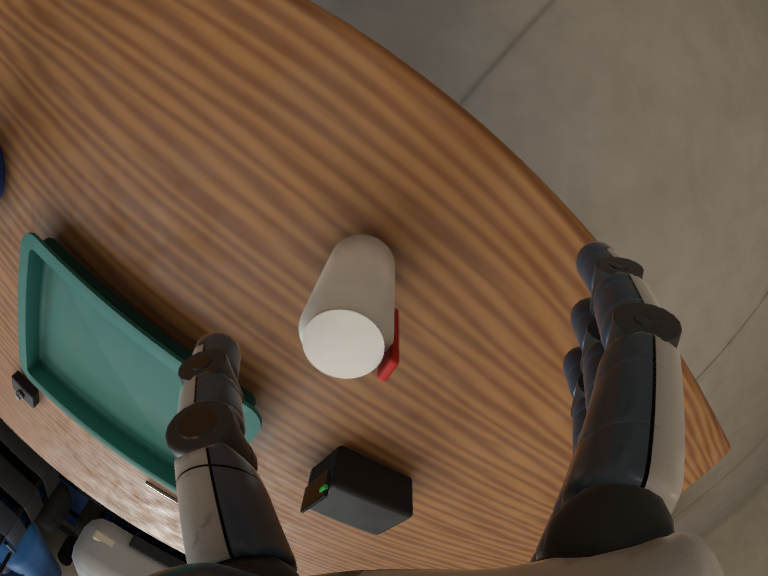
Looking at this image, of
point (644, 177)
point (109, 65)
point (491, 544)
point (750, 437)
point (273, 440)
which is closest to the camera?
point (109, 65)

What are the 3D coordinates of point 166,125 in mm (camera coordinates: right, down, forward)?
(-150, -112, 200)

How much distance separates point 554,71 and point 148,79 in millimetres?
1030

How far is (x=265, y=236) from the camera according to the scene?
23.3 centimetres

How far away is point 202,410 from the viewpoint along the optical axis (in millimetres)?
89

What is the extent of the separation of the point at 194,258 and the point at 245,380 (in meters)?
0.11

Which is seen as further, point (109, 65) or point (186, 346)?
point (186, 346)

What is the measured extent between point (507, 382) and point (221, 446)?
0.25 meters

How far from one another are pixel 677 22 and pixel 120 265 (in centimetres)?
155.3

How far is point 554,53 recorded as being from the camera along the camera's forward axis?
0.80 m

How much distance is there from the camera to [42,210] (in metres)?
0.22

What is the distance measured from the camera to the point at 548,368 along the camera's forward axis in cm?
27.2

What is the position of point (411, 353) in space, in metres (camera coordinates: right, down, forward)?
(0.021, 0.049, 0.268)

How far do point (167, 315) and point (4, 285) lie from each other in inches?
10.94

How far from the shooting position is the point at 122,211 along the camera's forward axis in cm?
22.6

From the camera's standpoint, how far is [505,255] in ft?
0.77

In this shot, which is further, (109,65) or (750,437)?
(750,437)

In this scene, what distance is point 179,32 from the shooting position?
0.564ft

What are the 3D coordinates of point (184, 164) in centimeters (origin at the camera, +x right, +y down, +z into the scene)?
(-13.7, -8.5, 21.2)

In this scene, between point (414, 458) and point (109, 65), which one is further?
point (414, 458)

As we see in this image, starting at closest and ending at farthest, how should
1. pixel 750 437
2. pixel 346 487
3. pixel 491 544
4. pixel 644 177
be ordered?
pixel 346 487, pixel 491 544, pixel 644 177, pixel 750 437

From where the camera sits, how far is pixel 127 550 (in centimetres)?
160.2

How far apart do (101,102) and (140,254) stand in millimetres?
127
